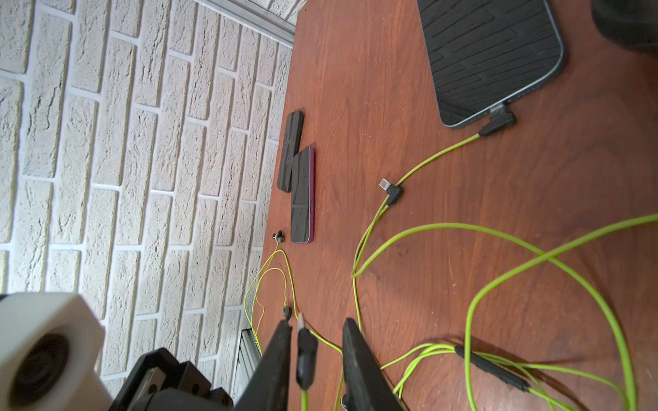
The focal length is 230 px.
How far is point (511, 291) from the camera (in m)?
0.132
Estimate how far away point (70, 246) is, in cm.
43.6
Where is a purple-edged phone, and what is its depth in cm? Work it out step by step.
Location: (302, 219)
Edge pixels: (302, 149), (302, 243)
Size in pixels = 243 - 149 = 94 px
Real size ~ 14.5 cm
Distance from the camera = focal length * real size / size in pixels = 230 * 14.5 / 94 = 35.5 cm
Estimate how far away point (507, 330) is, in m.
0.132
